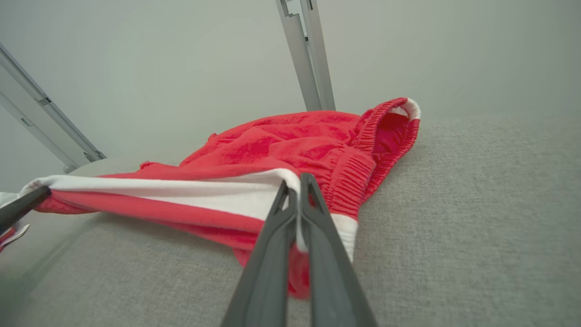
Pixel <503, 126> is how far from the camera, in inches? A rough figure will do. 8 inches
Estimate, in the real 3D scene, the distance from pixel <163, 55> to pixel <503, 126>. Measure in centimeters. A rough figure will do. 69 centimeters
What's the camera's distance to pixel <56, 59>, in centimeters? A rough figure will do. 68 centimeters
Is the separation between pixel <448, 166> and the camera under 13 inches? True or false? true
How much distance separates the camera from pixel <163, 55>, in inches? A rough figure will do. 23 inches
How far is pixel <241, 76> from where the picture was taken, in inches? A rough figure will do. 22 inches
